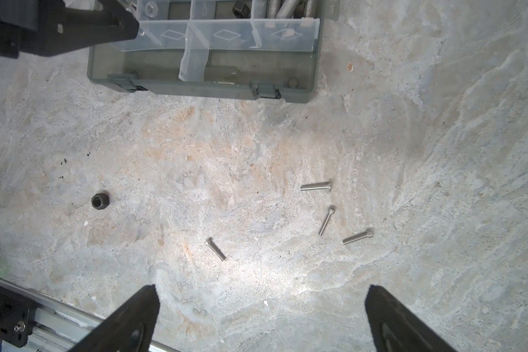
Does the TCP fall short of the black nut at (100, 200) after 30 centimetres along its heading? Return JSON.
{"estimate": false}
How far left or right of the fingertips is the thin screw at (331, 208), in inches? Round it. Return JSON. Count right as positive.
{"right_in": 4}
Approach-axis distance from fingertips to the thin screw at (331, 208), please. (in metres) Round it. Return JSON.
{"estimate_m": 0.16}
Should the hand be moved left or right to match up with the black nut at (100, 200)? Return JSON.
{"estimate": "left"}
